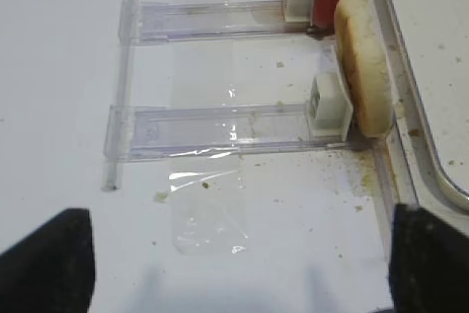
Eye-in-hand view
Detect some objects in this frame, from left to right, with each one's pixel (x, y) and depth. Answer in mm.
1. clear tape piece: [134, 134]; 327 mm
2. clear tape piece: [159, 22]; 384 mm
3. clear tape piece: [207, 198]; 301 mm
4. white plastic pusher block: [330, 106]; 292 mm

